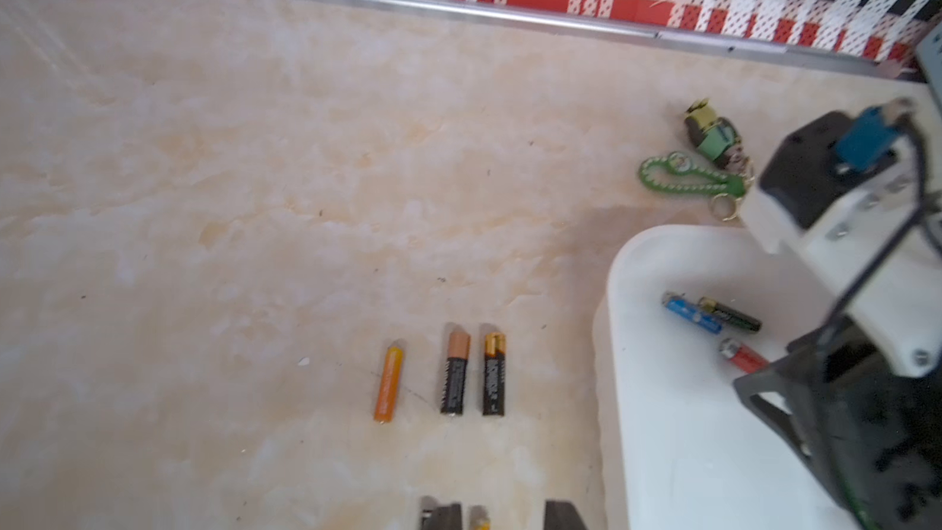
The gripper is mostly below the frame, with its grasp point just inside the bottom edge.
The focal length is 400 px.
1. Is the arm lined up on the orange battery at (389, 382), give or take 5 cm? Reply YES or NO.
NO
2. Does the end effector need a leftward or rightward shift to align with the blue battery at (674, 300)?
right
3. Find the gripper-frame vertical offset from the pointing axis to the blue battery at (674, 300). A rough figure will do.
4 cm down
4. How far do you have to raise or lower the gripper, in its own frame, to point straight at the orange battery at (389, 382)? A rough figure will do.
7 cm down
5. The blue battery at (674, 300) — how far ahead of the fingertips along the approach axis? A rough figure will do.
19 cm
